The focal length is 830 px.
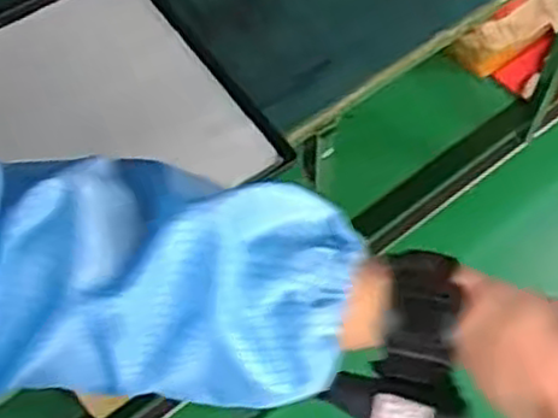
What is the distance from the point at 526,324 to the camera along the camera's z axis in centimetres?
37.6

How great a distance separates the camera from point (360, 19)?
1.021m

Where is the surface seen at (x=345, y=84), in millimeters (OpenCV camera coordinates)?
(79, -148, 985)

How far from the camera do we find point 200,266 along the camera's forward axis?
1.280 ft

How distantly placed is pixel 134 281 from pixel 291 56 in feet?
2.168

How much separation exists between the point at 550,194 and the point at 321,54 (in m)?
1.119

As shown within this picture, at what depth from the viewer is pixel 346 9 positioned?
1030 millimetres

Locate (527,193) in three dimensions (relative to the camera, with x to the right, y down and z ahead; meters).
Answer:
(0.591, -0.037, 1.953)

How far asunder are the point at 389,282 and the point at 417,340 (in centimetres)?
3.0

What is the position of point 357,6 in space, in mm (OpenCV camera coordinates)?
(99, -254, 1031)

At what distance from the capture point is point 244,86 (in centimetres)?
98.4

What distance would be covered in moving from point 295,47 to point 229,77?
8.8cm

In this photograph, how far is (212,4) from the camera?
1026 millimetres

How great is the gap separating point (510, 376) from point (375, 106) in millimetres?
1477

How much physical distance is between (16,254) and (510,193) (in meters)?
1.703

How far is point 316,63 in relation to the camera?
99.7 centimetres

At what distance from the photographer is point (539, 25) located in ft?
5.918

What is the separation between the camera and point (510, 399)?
365 millimetres
